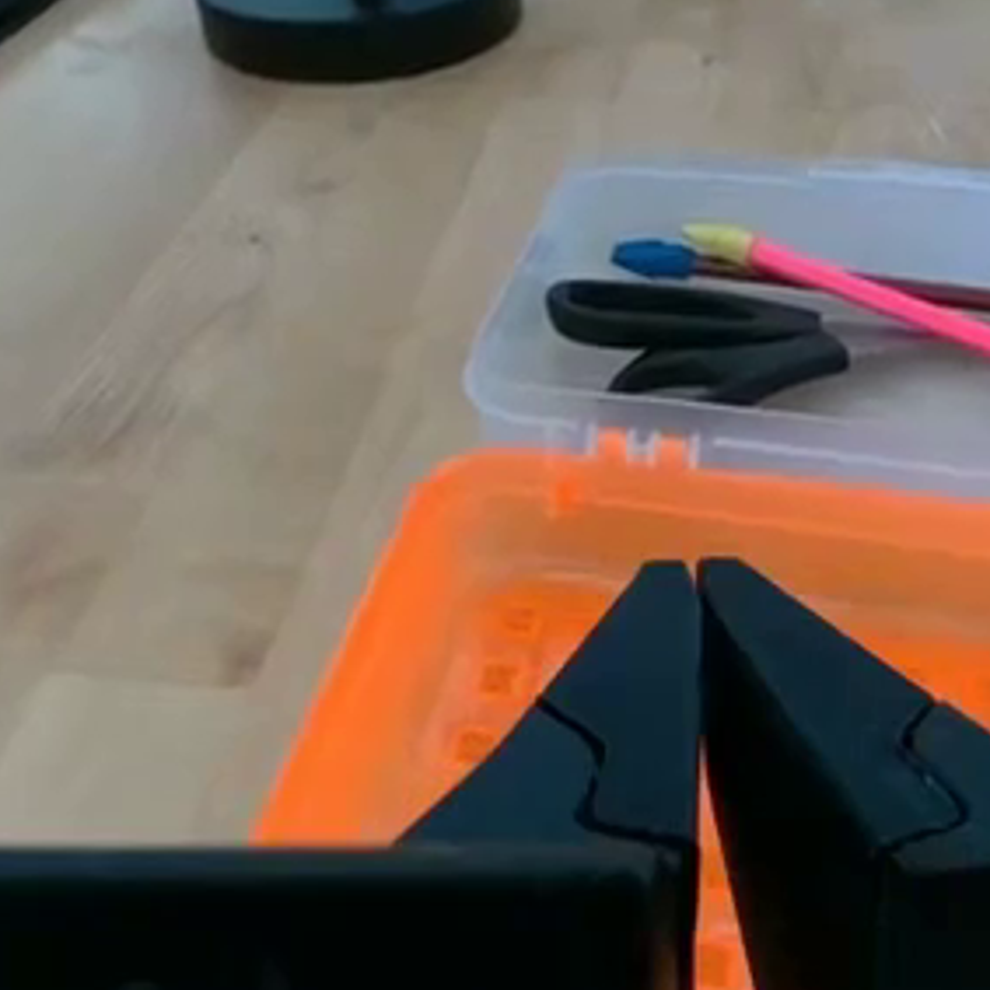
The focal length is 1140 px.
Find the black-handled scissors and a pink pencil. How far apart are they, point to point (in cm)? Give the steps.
Black-handled scissors: pixel (736, 348), depth ≈ 30.5 cm
Pink pencil: pixel (722, 243), depth ≈ 33.2 cm
Offset in the image plane ≈ 3.2 cm
Depth offset = 33.2 − 30.5 = 2.7 cm
Distance = √(offset in the image plane² + depth offset²) = √(3.2² + 2.7²) = 4.2 cm
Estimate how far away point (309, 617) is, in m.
0.258
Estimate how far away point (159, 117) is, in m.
0.464
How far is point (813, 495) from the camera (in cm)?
23.3
